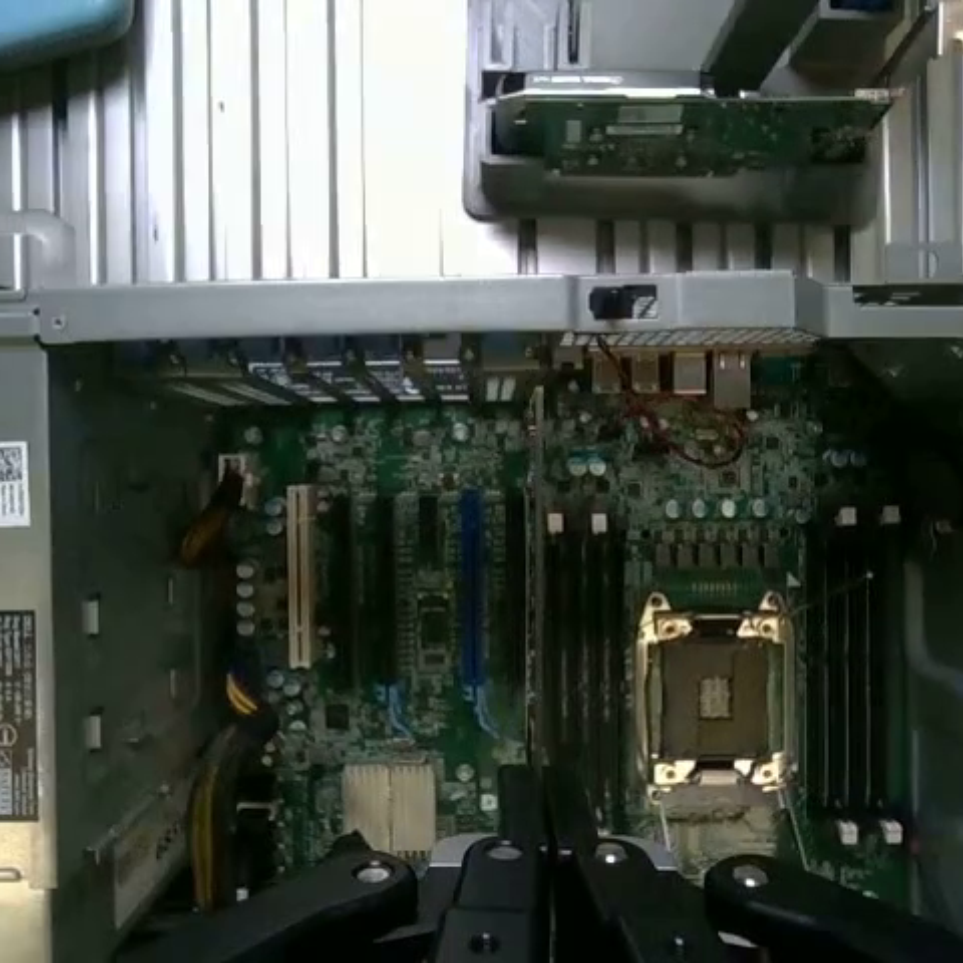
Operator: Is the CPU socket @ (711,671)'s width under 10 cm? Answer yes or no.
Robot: Yes
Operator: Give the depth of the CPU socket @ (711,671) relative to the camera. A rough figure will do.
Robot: Approx. 38 cm
